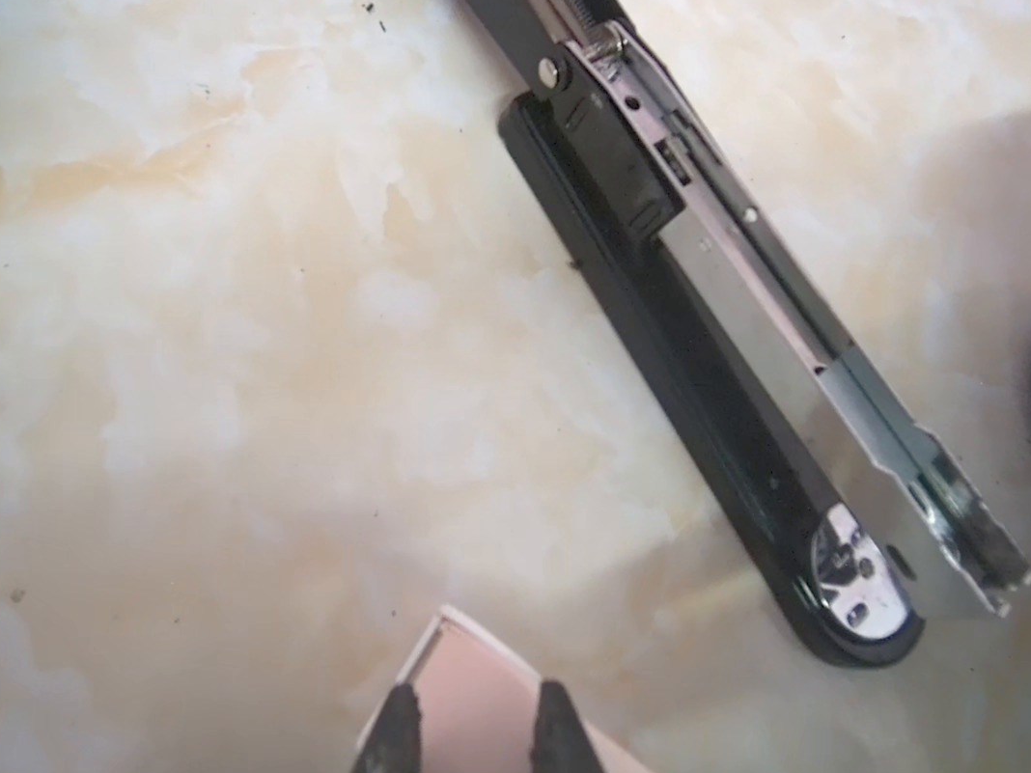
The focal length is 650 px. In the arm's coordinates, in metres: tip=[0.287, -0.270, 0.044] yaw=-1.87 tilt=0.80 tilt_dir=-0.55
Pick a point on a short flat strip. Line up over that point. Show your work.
Short flat strip: at (474, 659)
Where the gripper would land: (443, 706)
Gap right in the picture ≈ 0.006 m
Gap up in the picture ≈ 0.006 m
Picture right, in the arm's axes = (cos(yaw), sin(yaw)) = (cos(-1.87), sin(-1.87)) = (-0.295, -0.956)
Picture up, in the arm's axes = (-sin(yaw), cos(yaw)) = (0.956, -0.295)
Move = gap right × picture right + gap up × picture up = 0.006 × (-0.295, -0.956) + 0.006 × (0.956, -0.295) = (0.004, -0.008) m
Goal = tip + move = (0.287, -0.270) + (0.004, -0.008) = (0.291, -0.278) m
Length of the move = √(0.004² + (-0.008)²) = 0.009 m
Already lined up (within 0.02 m)? 0.009 < 0.02, so yes
